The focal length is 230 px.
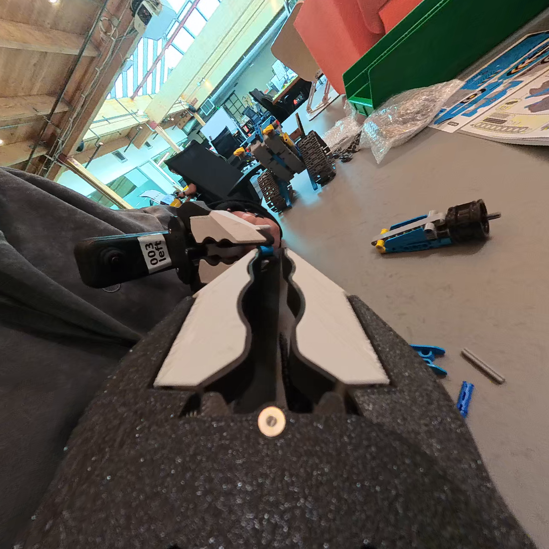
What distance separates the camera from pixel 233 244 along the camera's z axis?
0.165 metres

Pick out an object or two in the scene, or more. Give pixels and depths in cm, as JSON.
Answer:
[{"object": "short blue pin", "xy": [465, 398], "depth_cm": 13.1}, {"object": "instruction booklet", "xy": [505, 113], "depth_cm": 25.8}, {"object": "tracked model vehicle", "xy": [288, 166], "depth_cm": 47.5}, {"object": "green tray", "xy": [431, 59], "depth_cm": 37.8}, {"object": "grey table", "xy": [445, 282], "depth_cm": 18.5}, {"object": "thin grey axle", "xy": [482, 366], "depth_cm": 13.5}]

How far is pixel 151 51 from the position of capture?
190.25 inches

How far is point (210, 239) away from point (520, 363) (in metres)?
0.219

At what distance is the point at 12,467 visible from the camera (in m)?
0.153

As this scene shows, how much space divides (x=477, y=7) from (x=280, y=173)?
1.213ft

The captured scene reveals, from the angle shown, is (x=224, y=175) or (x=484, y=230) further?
(x=224, y=175)

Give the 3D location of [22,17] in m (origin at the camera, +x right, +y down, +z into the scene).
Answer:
(-3.092, -3.152, 2.829)

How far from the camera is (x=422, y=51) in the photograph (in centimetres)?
37.0

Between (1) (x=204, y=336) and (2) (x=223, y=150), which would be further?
(2) (x=223, y=150)

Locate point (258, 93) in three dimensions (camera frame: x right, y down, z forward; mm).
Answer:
(-190, -2098, 2663)

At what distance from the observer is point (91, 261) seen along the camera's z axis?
0.196m

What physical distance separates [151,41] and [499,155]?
22.860 feet

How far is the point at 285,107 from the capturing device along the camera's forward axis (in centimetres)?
256.1

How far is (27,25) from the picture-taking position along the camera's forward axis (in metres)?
2.904

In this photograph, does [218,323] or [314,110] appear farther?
[314,110]

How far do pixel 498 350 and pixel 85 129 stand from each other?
248.34 inches

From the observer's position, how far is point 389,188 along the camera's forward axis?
1.038ft
